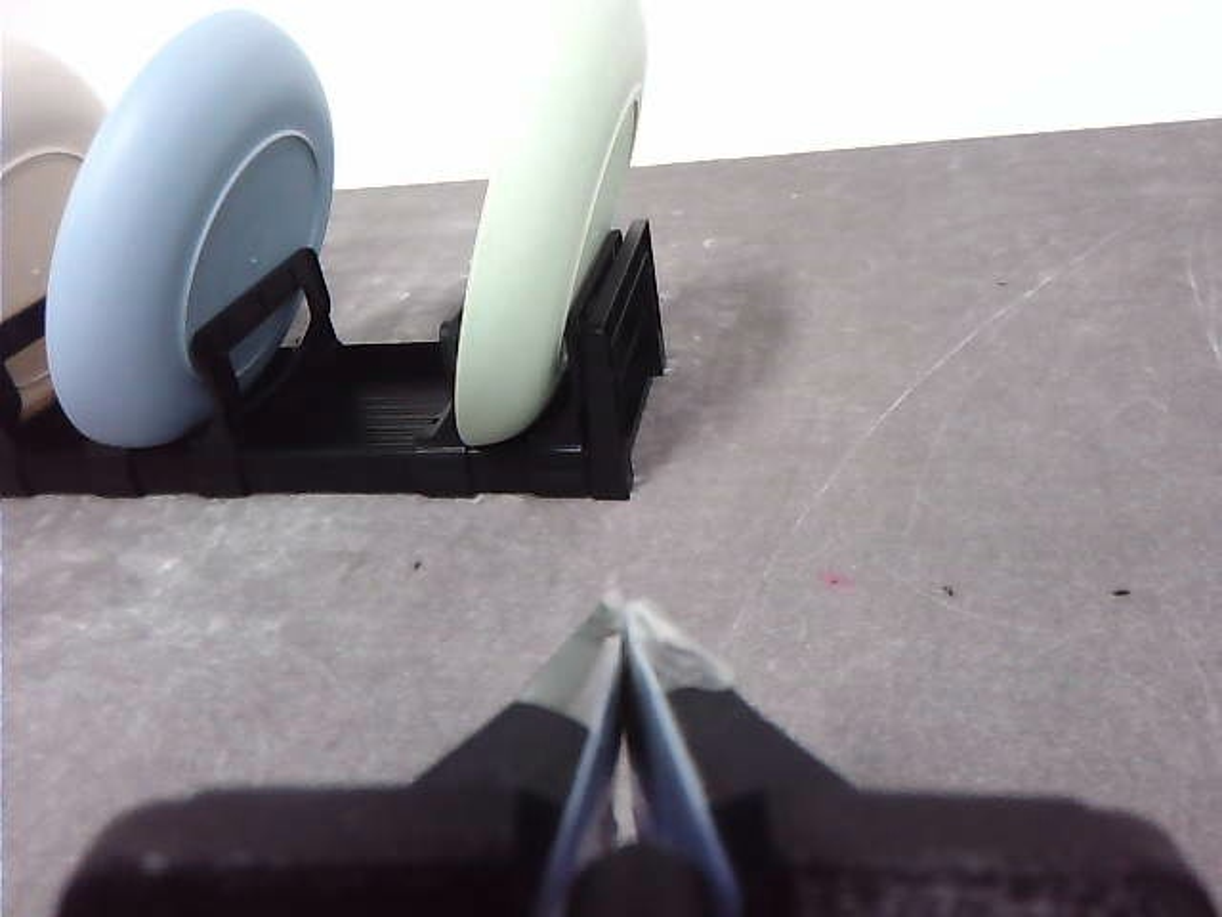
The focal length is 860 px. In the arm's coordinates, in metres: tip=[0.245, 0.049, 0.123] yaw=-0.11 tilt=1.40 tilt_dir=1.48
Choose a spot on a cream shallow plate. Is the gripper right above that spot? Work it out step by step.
Cream shallow plate: pixel (52, 113)
Where the gripper would land: below the image
Error right in the image ≈ -0.258 m
Error up in the image ≈ 0.313 m
Image right, in the arm's axes = (cos(yaw), sin(yaw)) = (cos(-0.11), sin(-0.11)) = (0.994, -0.110)
Image up, in the arm's axes = (-sin(yaw), cos(yaw)) = (0.110, 0.994)
Move = error right × image right + error up × image up = -0.258 × (0.994, -0.110) + 0.313 × (0.110, 0.994) = (-0.222, 0.340) m
Goal = tip + move = (0.245, 0.049) + (-0.222, 0.340) = (0.023, 0.389) m
Length of the move = √((-0.222)² + 0.340²) = 0.406 m
Lined up (within 0.02 m)? 0.406 ≥ 0.02, so no
